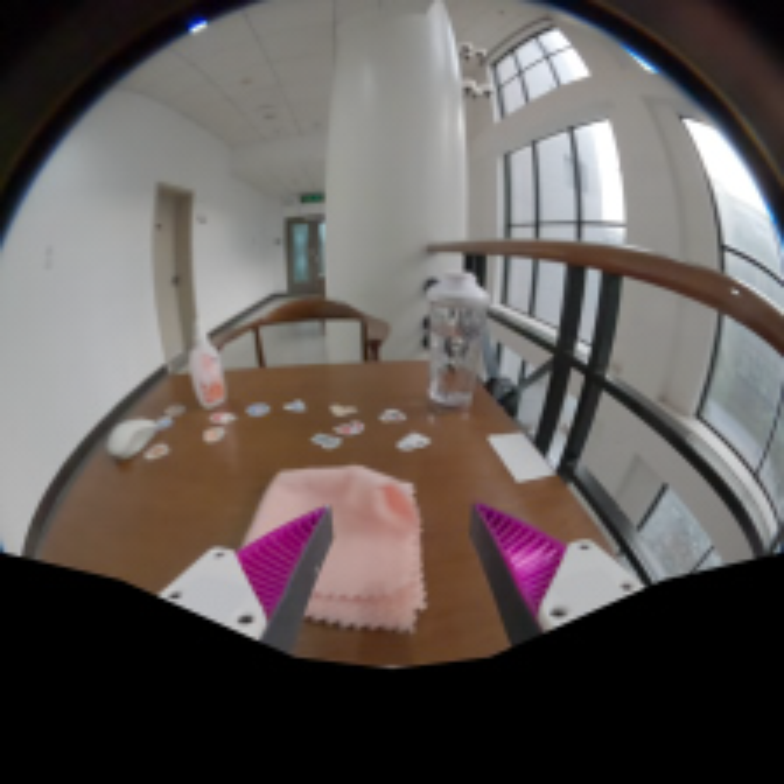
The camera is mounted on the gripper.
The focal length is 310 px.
Measured across, the bottle @ (460, 306) comes to 6.5 cm.
The distance from the camera to the bottle @ (460, 306) is 39.3 cm.
The towel @ (372, 575) is at a depth of 20.1 cm.
